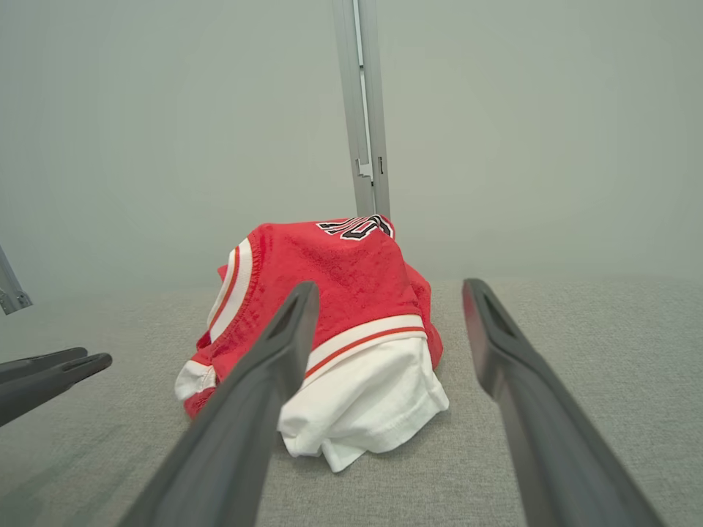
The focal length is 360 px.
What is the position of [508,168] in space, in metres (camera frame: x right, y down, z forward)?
(0.318, -0.192, 0.708)

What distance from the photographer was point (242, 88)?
0.734 m

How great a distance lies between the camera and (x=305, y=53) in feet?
2.261

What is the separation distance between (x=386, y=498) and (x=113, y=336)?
1.276 feet

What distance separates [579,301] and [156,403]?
18.03 inches

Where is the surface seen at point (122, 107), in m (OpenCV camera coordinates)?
(-0.492, -0.335, 0.793)

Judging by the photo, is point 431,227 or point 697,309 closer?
point 697,309

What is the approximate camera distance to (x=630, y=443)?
0.768 feet

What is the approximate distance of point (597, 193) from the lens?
0.692 m

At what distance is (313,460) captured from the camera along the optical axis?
10.09 inches

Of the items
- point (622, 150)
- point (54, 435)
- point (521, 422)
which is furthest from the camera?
point (622, 150)

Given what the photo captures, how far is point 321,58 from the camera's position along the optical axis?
688 millimetres

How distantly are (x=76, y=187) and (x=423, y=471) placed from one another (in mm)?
1011

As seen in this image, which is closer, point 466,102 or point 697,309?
point 697,309

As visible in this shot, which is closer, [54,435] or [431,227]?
[54,435]

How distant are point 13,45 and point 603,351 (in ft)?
3.956

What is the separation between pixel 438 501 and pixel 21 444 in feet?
1.122

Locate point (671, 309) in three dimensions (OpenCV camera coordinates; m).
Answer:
(0.362, 0.053, 0.374)

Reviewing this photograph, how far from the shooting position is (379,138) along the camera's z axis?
73.5 cm

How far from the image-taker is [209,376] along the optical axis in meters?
0.275

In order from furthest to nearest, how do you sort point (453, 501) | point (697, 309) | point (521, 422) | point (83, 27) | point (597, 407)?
point (83, 27)
point (697, 309)
point (597, 407)
point (453, 501)
point (521, 422)

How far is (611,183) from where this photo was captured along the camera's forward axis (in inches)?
26.72

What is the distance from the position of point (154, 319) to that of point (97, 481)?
24.1 centimetres
